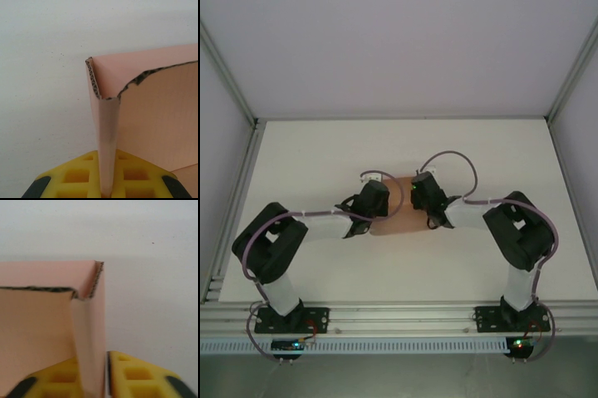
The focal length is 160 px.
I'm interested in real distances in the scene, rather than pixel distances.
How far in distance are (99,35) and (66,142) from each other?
0.127m

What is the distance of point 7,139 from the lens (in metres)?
0.136

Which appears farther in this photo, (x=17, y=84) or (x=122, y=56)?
(x=122, y=56)

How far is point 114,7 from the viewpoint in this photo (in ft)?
0.696

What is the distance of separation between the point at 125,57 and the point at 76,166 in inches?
5.44

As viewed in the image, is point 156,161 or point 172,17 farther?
point 172,17

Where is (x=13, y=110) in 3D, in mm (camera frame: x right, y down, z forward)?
(-78, 10, 147)

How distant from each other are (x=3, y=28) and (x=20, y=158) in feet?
0.484

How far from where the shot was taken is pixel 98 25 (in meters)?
0.197

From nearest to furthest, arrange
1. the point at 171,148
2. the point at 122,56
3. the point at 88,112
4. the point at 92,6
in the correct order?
1. the point at 171,148
2. the point at 88,112
3. the point at 122,56
4. the point at 92,6

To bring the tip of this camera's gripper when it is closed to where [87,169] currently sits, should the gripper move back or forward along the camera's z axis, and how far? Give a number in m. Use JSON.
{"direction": "back", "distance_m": 0.022}

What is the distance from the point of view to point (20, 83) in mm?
158

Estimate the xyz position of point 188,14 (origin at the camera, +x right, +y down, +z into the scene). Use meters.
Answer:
(0.121, -0.114, 0.217)

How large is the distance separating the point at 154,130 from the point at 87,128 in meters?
0.057

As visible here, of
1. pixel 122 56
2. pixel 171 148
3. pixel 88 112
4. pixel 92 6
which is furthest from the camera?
pixel 92 6

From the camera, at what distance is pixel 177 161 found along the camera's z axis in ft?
0.446

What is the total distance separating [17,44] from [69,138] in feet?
0.390

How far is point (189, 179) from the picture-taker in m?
0.137

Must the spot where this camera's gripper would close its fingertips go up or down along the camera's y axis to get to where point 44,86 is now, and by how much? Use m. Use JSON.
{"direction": "up", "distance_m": 0.046}

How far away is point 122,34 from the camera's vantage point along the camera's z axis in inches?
7.63

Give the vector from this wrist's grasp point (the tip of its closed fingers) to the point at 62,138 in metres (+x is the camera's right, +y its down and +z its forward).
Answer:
(-0.034, 0.000, 0.047)

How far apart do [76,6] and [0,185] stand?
210 millimetres

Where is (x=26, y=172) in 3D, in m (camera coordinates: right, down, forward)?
(-0.057, 0.058, 0.127)

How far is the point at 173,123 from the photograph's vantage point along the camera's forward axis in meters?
0.124

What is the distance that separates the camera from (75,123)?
146 mm

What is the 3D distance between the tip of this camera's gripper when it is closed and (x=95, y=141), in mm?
48
